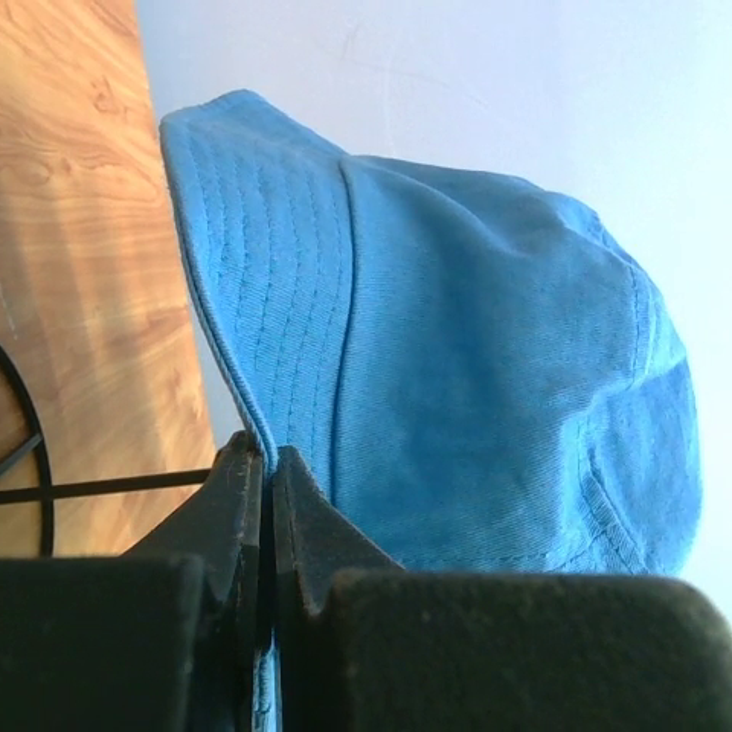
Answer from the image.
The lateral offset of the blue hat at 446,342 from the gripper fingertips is 4.3 cm right.
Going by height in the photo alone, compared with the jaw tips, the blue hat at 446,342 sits higher.
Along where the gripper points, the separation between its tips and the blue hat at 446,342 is 2.8 cm.
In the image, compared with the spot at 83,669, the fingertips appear higher.
